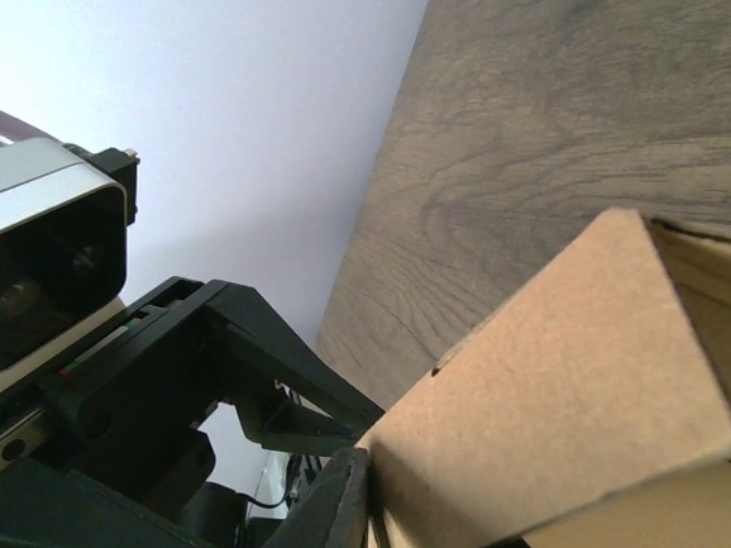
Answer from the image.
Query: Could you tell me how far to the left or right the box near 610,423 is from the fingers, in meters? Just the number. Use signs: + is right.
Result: 0.022
